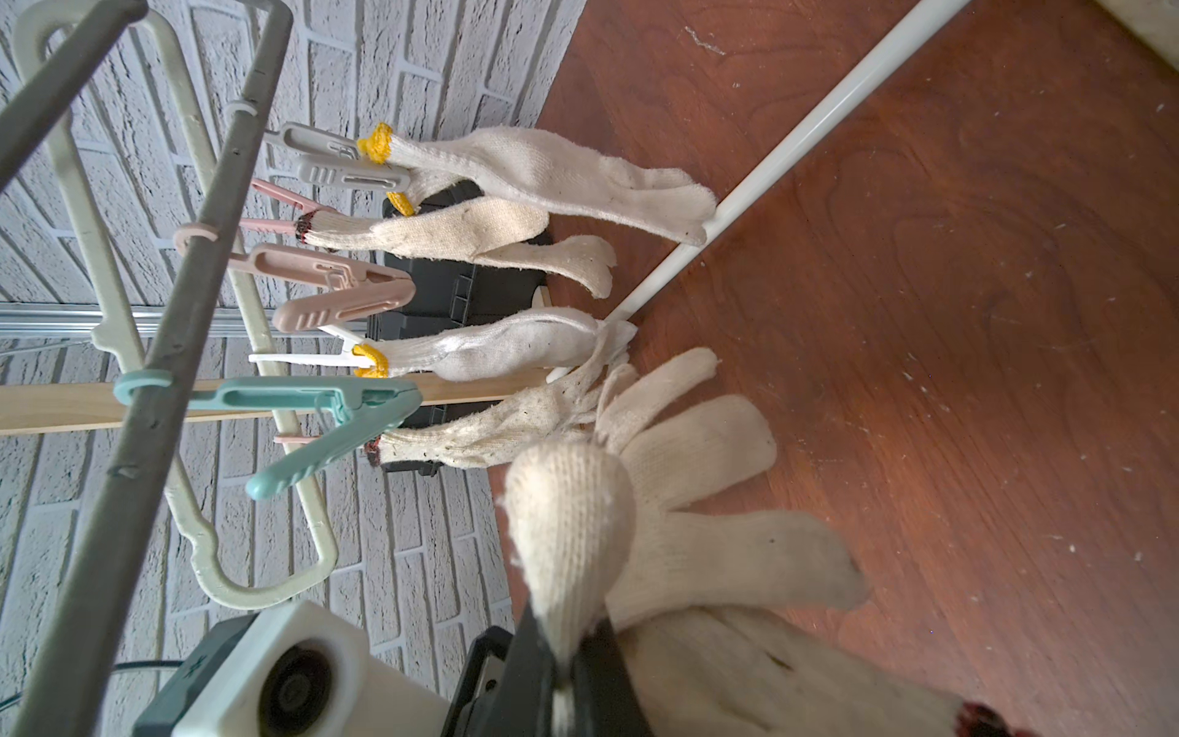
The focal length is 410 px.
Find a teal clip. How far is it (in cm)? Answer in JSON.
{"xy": [370, 405], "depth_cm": 14.2}
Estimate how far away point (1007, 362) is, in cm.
16.7
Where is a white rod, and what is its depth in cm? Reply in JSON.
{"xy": [910, 26], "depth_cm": 17.2}
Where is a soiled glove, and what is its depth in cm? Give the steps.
Position in the image: (522, 164)
Edge pixels: (389, 154), (715, 201)
Apparent span = √((715 - 389)² + (201 - 154)²) = 329 px
True span ≈ 18.5 cm
Distance from the camera = focal length · true span / apparent span = 410 · 18.5 / 329 = 23.1 cm
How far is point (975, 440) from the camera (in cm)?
17.6
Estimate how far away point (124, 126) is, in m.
0.439
